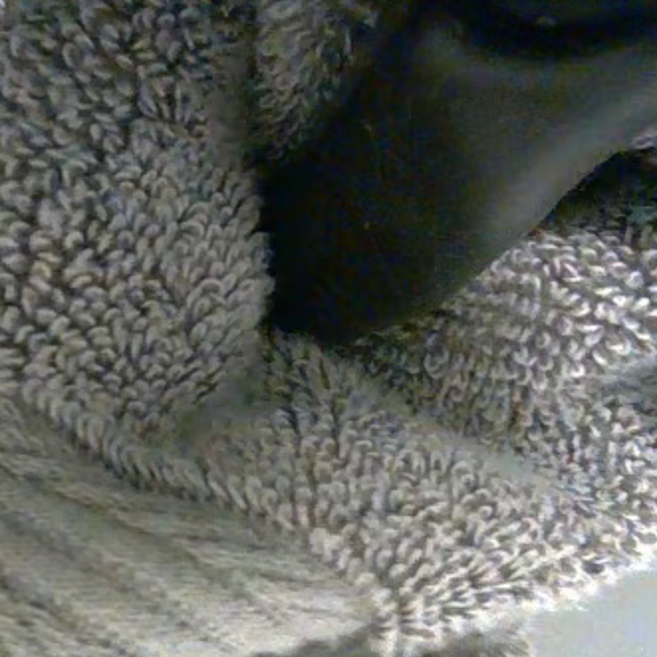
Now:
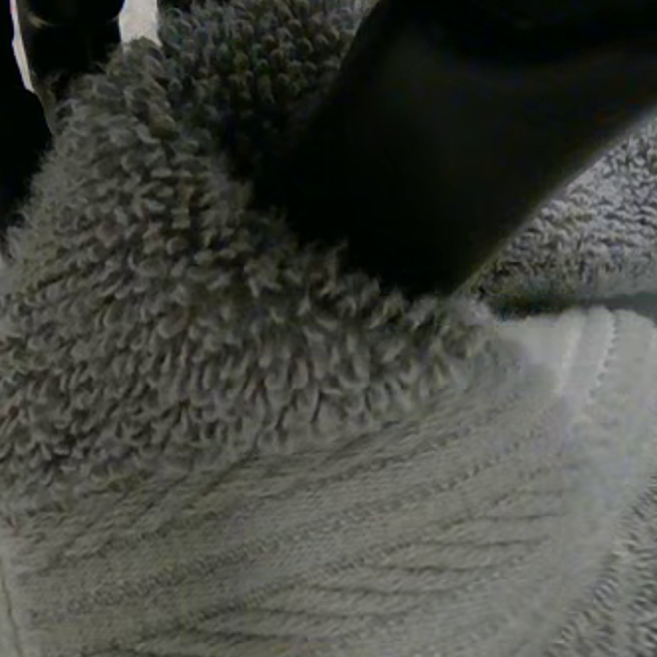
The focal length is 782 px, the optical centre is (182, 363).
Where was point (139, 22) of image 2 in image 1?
hidden
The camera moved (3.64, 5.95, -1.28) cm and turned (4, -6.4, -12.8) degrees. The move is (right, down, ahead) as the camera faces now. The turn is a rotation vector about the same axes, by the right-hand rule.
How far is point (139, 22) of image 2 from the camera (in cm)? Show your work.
Match in image 1: hidden, so can't triangulate
Depth by eye ≈ 76.9 cm
